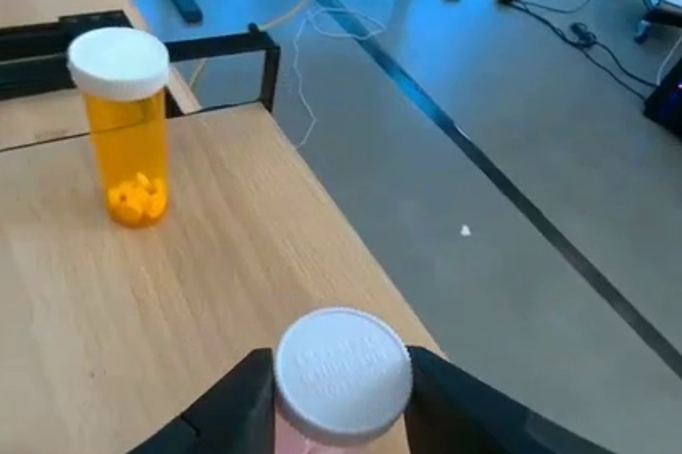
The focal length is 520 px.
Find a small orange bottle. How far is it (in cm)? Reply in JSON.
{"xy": [119, 64], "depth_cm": 13.9}
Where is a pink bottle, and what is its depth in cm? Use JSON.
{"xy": [344, 377], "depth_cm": 9.7}
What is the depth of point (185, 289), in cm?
17.3
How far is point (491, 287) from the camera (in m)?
1.494
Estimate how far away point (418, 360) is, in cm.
9.7
